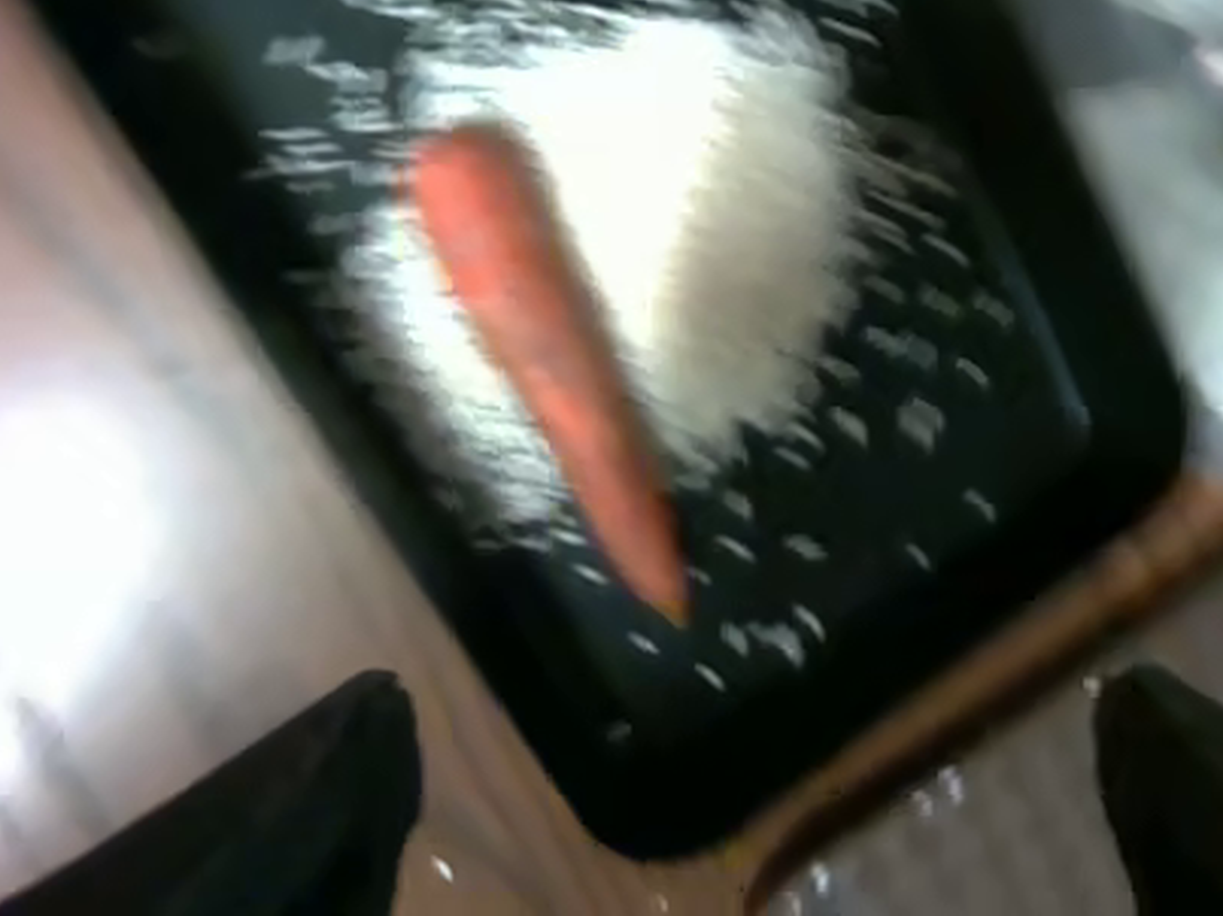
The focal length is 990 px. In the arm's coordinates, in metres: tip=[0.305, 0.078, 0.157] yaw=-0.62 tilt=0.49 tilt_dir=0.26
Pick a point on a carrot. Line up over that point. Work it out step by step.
Carrot: pixel (544, 356)
Going straight down, the gripper lands at: (545, 461)
Offset right in the picture ≈ -0.001 m
Offset up in the picture ≈ 0.027 m
Picture right, in the arm's axes = (cos(yaw), sin(yaw)) = (cos(-0.62), sin(-0.62)) = (0.814, -0.581)
Picture up, in the arm's axes = (-sin(yaw), cos(yaw)) = (0.581, 0.814)
Move = offset right · picture right + offset up · picture up = -0.001 · (0.814, -0.581) + 0.027 · (0.581, 0.814) = (0.015, 0.023) m
Goal = tip + move = (0.305, 0.078) + (0.015, 0.023) = (0.320, 0.101) m
Length of the move = √(0.015² + 0.023²) = 0.027 m
Lined up to begin with (within 0.02 m)? 0.027 ≥ 0.02, so no
